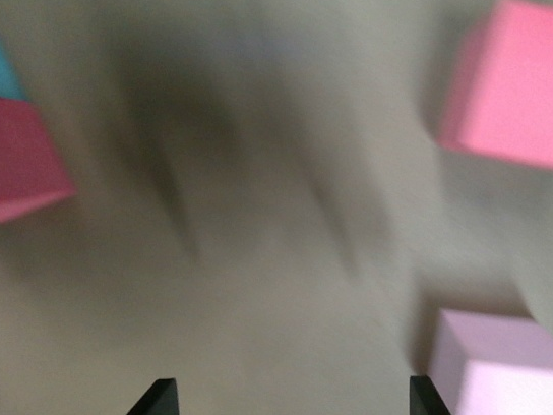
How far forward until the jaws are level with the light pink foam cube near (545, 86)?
1.1 centimetres.
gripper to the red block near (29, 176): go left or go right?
Left.
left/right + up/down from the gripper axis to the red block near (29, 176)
Left 15.4 centimetres / up 8.8 centimetres.
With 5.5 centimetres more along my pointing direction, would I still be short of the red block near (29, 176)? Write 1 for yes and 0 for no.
1
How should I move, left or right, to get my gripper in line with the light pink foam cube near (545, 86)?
Right.
